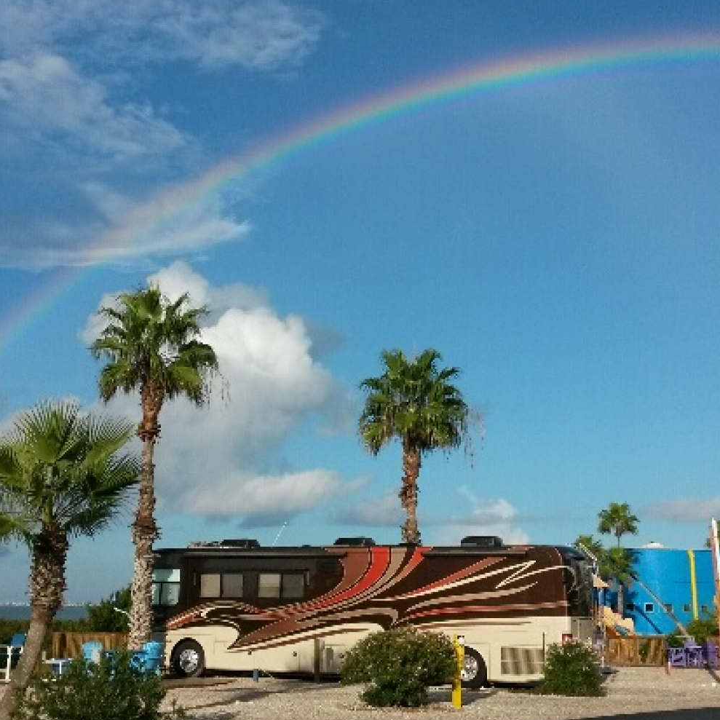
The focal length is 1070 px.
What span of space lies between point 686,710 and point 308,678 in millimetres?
10112

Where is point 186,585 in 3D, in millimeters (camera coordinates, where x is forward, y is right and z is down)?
(27971, -4555, 5935)

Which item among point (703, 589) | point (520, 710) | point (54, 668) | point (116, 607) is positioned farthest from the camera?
point (703, 589)

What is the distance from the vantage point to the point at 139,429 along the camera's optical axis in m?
30.3

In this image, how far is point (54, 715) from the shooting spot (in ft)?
47.0

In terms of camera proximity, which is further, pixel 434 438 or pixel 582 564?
pixel 434 438

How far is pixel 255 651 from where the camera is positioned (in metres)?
27.0

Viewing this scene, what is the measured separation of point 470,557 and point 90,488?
1298cm

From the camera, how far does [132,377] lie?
3124cm

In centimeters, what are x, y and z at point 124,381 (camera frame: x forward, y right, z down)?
(3126, -689, 62)

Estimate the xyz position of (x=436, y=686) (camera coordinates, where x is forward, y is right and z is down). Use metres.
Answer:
(21.60, 1.55, 6.63)

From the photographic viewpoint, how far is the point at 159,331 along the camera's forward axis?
3120cm

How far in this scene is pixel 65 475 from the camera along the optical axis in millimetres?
15046

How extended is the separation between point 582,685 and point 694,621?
1842 cm

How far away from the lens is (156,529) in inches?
1155

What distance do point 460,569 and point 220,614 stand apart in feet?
20.8

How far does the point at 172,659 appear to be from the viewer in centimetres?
2762

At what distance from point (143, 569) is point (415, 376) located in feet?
47.4

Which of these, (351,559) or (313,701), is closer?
(313,701)

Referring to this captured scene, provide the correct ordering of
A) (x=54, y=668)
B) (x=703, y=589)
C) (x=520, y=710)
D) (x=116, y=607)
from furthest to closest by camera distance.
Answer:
(x=703, y=589)
(x=116, y=607)
(x=54, y=668)
(x=520, y=710)

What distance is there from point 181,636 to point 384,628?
549 centimetres

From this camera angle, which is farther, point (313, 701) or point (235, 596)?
point (235, 596)

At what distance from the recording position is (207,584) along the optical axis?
27.7 m
